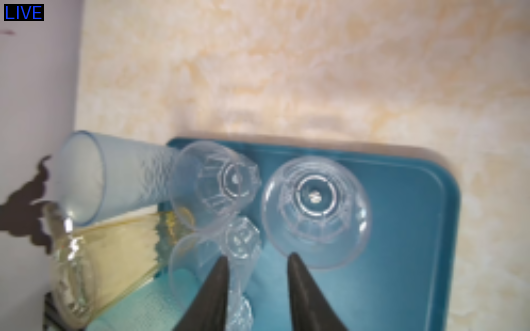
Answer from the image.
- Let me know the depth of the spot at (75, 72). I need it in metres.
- about 0.450 meters
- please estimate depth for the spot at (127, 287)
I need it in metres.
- about 0.196 meters
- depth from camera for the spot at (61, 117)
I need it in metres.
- about 0.443 meters
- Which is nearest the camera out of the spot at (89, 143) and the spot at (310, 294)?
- the spot at (310, 294)
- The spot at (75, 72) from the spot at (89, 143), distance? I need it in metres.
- about 0.445 meters
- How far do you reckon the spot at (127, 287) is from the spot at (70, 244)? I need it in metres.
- about 0.074 meters
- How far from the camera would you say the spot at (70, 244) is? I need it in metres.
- about 0.197 meters
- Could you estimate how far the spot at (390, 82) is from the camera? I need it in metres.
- about 0.208 meters
